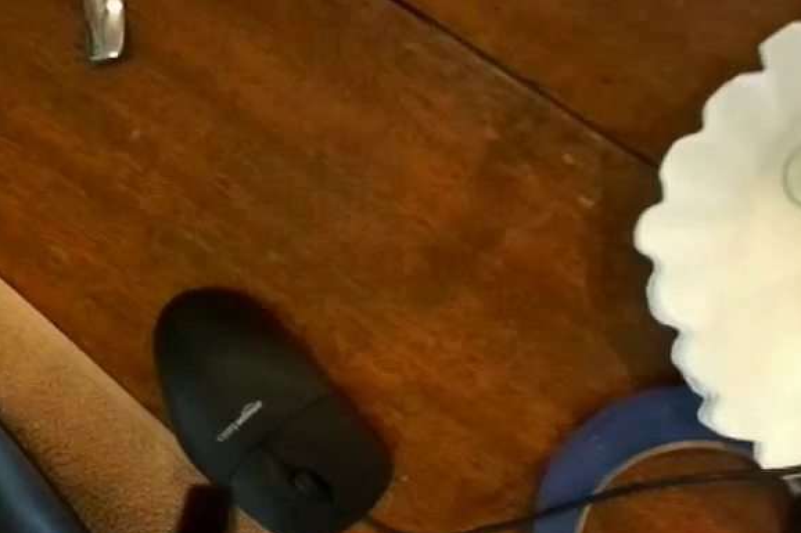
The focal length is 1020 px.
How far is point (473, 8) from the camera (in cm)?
34.4
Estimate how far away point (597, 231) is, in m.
0.35
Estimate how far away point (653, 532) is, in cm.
37.6
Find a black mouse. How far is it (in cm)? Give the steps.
Location: (279, 438)
Edges: (164, 310), (351, 523)
Span in the image = √((351 − 164)² + (523 − 310)²) = 283 px
Real span ≈ 10.5 cm
Distance = focal length × real span / span in the image = 1020 × 10.5 / 283 = 37.8 cm
